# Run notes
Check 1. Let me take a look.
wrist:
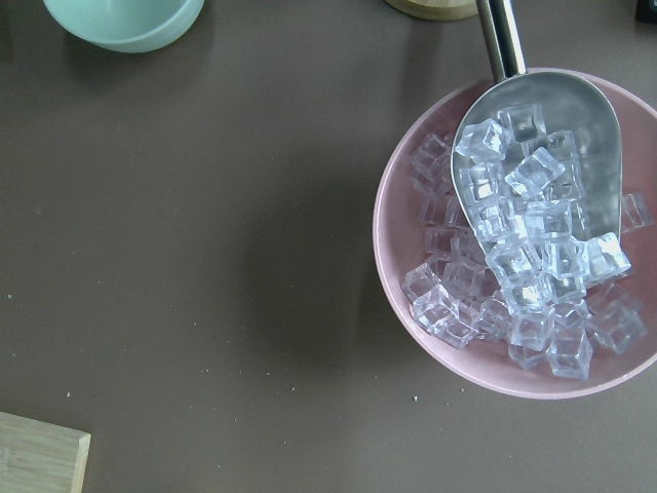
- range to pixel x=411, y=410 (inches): 14.9
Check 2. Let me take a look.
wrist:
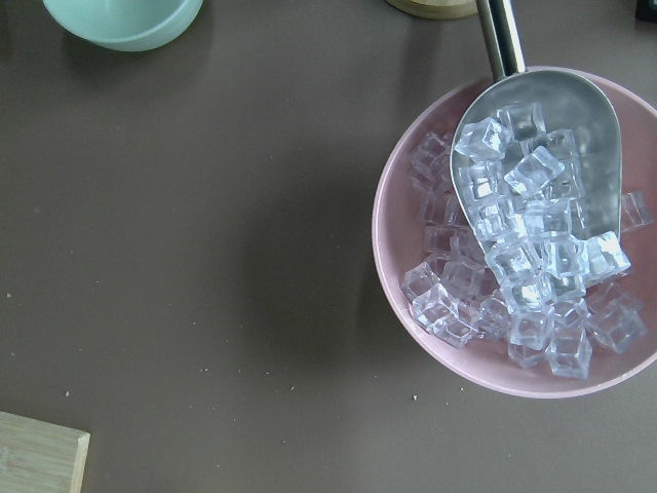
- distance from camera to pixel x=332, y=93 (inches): 15.7
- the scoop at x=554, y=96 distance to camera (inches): 11.1
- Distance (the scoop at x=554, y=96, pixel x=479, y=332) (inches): 6.2
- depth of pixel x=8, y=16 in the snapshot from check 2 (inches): 16.8
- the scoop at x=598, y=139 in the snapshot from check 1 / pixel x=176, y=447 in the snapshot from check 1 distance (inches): 15.1
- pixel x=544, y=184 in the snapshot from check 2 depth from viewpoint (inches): 11.1
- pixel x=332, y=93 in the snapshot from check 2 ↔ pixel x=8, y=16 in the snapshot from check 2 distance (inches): 12.0
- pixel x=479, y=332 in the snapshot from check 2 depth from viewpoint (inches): 12.8
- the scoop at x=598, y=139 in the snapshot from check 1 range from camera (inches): 11.1
